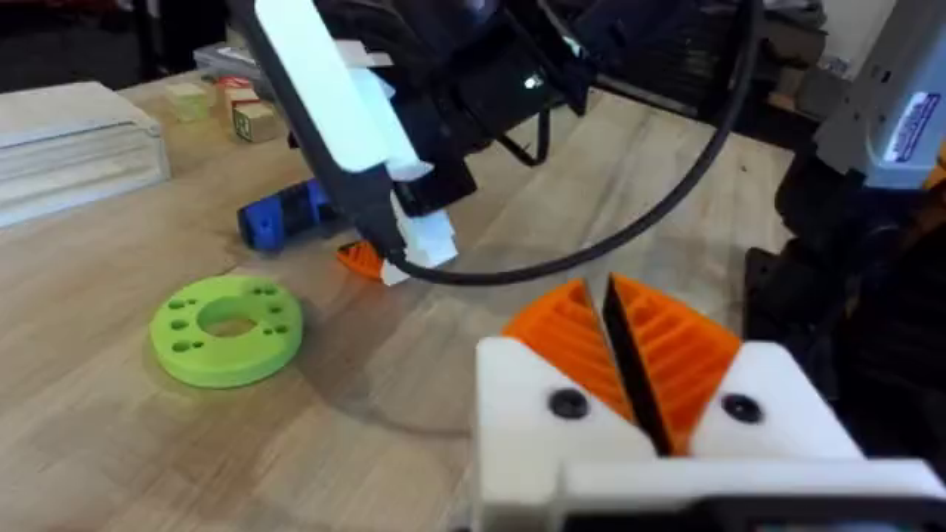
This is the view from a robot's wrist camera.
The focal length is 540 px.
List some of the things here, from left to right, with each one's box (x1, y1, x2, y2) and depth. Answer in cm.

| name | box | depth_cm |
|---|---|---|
| white wooden box | [0, 83, 170, 228] | 43.0 |
| green plastic ring | [151, 276, 303, 389] | 31.5 |
| small wooden block | [166, 83, 210, 123] | 56.9 |
| small wooden block | [216, 77, 253, 115] | 59.6 |
| small wooden block | [223, 87, 260, 123] | 57.3 |
| small wooden block | [232, 103, 279, 143] | 55.5 |

